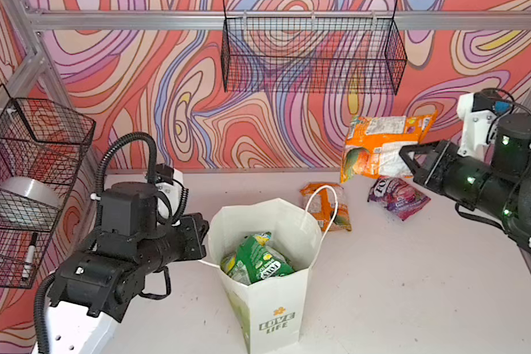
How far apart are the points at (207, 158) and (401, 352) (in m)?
0.748
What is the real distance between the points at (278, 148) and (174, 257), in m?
0.693
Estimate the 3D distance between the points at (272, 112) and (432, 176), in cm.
67.5
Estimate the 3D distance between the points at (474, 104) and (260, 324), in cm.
51.3
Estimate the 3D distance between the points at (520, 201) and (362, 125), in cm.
30.9
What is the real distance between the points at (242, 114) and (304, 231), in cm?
44.7
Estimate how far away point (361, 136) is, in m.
0.687
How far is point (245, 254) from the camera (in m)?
0.833
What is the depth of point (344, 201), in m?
1.130
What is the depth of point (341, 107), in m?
1.134
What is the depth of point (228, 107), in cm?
112.1
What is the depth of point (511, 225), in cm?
45.2
